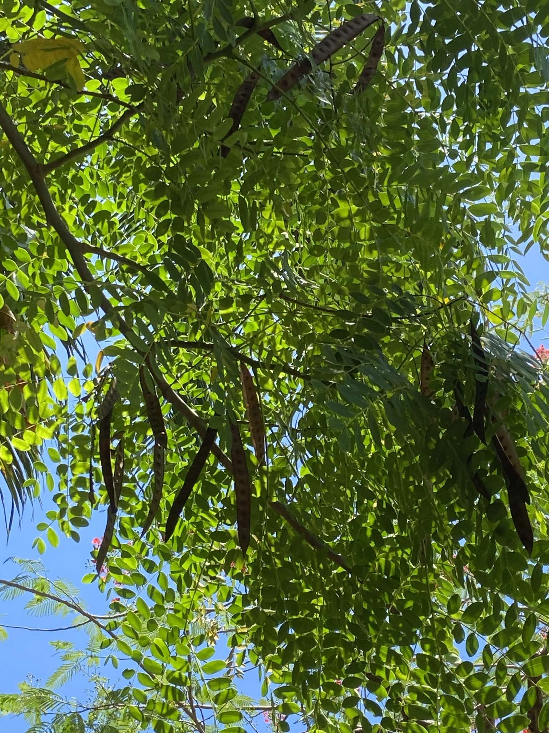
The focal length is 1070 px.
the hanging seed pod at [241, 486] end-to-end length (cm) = 15
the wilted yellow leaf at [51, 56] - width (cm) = 4
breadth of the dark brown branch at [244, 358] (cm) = 1
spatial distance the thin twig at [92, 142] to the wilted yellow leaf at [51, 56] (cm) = 11
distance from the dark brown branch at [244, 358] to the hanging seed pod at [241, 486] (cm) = 17
